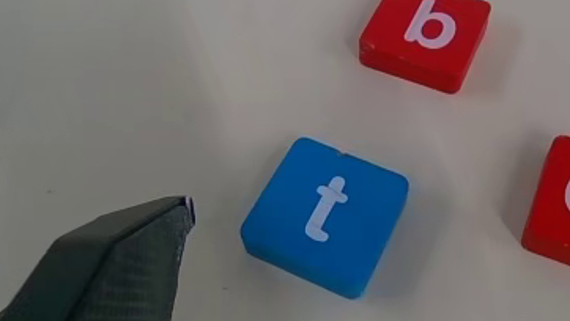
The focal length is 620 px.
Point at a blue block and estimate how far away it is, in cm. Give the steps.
Pixel: (325, 216)
Edges: (266, 187), (387, 242)
Apparent size = sqrt((387 - 266)**2 + (242 - 187)**2) = 133 px
True size ~ 3.1 cm
Depth = focal length * true size / apparent size = 620 * 3.1 / 133 = 14.5 cm
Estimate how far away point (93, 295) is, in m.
0.067
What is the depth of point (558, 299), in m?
0.143
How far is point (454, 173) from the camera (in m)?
0.160
